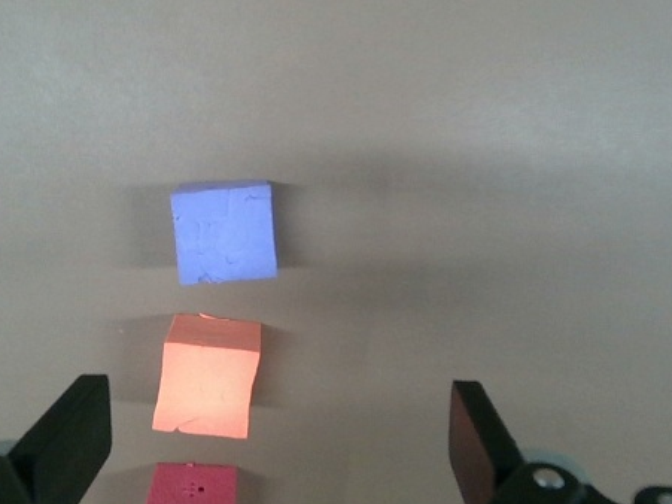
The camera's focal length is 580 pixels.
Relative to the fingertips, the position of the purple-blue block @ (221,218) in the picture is higher.
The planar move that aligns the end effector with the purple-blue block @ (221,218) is 2.0 inches left and 1.2 inches up.
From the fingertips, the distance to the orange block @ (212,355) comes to 8.5 inches.
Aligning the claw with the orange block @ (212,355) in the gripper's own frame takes 2.3 inches left and 2.3 inches down.
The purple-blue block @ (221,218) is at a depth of 14.2 inches.
